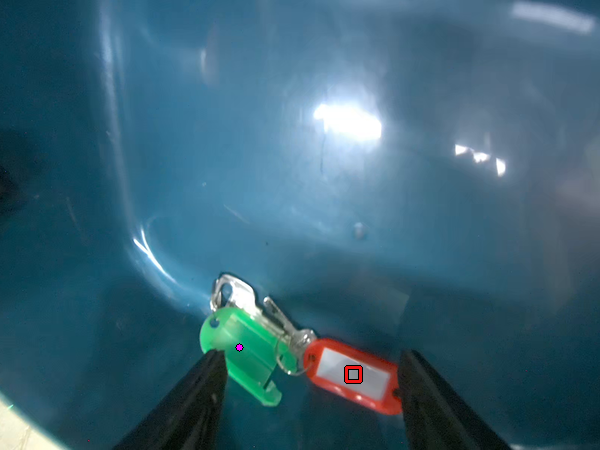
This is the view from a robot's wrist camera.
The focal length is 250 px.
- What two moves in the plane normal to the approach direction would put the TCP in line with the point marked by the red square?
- right: 1.7 centimetres, down: 1.3 centimetres
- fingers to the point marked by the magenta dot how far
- 3.3 centimetres
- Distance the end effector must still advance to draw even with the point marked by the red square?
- 0.7 centimetres
